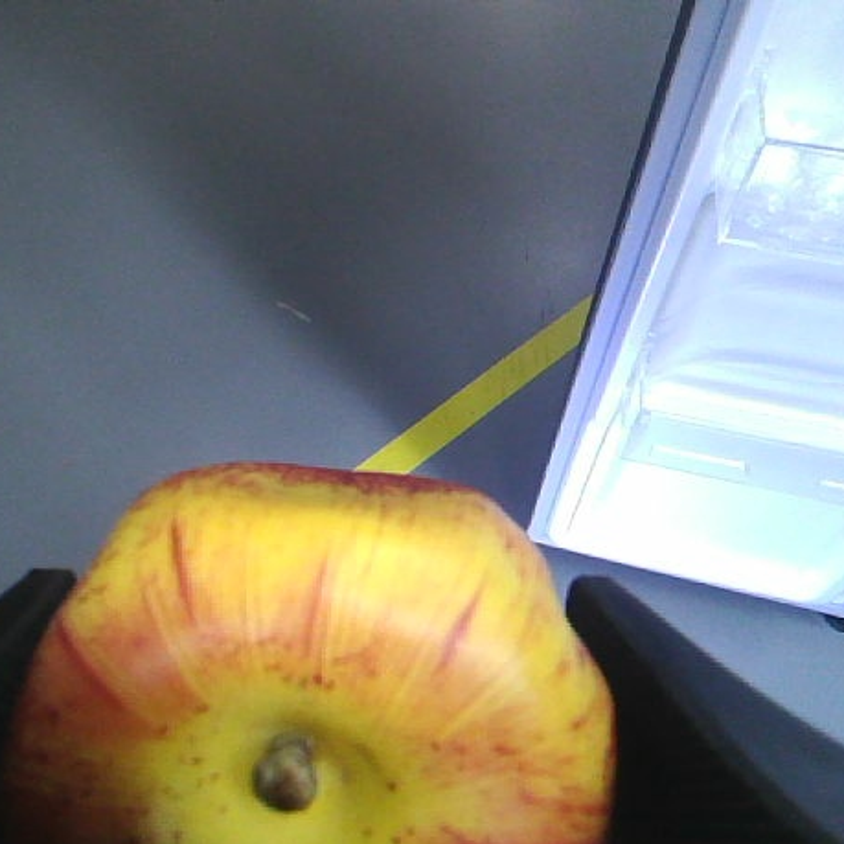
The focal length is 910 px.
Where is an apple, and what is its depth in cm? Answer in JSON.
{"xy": [309, 675], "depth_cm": 9.1}
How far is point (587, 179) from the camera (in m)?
1.55
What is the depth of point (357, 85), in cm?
173.3
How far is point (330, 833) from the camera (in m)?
0.09
